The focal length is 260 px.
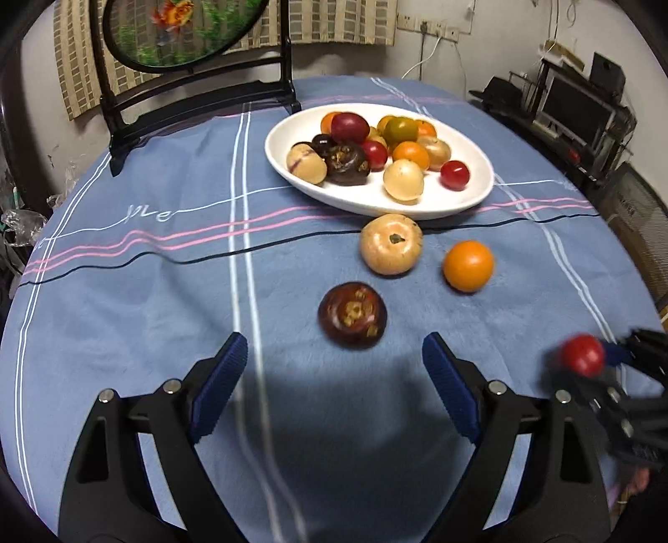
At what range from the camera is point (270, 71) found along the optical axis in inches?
31.85

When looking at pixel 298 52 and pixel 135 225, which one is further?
pixel 298 52

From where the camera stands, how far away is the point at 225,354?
92 mm

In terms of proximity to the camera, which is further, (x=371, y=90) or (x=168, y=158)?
(x=371, y=90)

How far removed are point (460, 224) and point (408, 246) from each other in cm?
8.5

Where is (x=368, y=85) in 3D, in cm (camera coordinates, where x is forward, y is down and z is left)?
(46.7, -39.8, -7.7)

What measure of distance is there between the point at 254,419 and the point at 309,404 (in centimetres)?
3.3

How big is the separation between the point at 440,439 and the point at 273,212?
216 mm

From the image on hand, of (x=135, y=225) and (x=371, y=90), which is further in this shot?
(x=371, y=90)

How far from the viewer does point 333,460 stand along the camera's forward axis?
0.107m

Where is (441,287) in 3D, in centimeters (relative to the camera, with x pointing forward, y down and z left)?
(17.9, 1.7, -8.0)

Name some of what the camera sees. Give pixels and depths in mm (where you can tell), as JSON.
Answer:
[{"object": "blue striped tablecloth", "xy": [146, 272], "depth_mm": 170}, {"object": "round painted screen", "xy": [183, 37]}, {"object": "tan fruit", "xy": [391, 243], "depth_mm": 172}, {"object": "dark mangosteen", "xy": [352, 313], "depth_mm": 144}, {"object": "orange", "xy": [468, 266], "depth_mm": 159}, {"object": "white oval plate", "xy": [464, 196]}]

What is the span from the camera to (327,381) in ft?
0.454

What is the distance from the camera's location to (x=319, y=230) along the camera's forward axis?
0.209 meters

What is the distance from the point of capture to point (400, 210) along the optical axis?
18.0cm

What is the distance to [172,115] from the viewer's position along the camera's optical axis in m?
0.341

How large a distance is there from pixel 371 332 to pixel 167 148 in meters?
0.406

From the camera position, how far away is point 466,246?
16.5 centimetres
